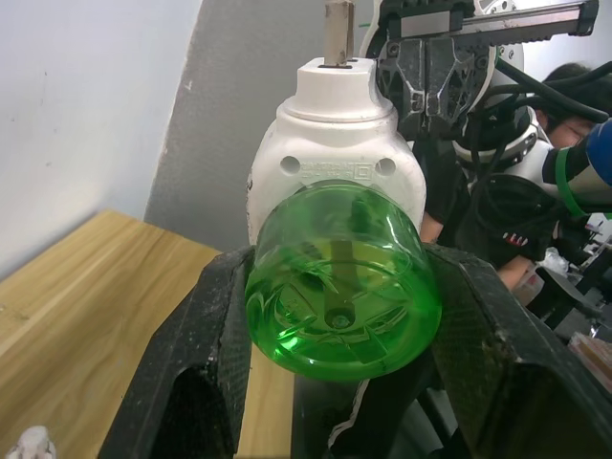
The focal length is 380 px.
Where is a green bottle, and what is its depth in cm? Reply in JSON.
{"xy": [342, 301], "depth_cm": 8.0}
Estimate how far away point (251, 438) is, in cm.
30.7
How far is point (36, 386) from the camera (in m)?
0.28
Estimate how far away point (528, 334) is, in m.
0.06
